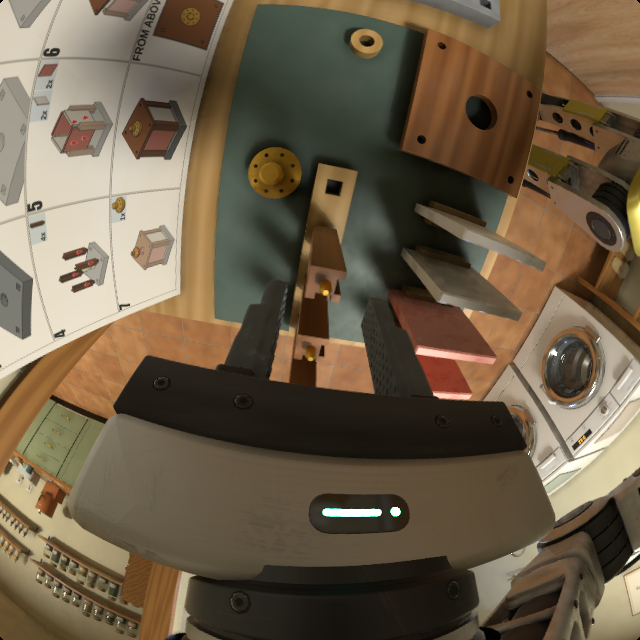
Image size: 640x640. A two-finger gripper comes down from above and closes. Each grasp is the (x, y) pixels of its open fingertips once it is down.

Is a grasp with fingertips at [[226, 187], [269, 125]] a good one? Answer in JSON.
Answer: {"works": false, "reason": "slips"}

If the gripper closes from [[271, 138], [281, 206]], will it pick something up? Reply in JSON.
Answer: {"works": true}

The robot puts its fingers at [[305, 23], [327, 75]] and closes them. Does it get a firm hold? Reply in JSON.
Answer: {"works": false, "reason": "misses"}

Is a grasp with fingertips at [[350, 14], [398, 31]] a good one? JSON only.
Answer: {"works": false, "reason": "misses"}

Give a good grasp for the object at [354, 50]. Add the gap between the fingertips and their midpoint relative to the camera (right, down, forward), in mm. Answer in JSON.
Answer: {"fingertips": [[339, 37], [389, 54]], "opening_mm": 54, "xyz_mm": [46, -281, 173]}

